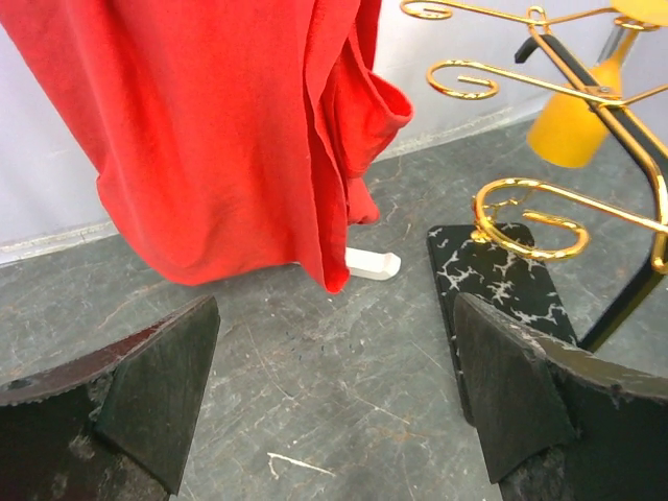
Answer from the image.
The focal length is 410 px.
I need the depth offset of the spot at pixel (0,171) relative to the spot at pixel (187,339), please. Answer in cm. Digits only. 37.1
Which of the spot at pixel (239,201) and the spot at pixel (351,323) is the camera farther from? spot at pixel (351,323)
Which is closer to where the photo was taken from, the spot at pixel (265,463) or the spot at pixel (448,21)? spot at pixel (265,463)
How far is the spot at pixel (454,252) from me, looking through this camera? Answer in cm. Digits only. 53.1
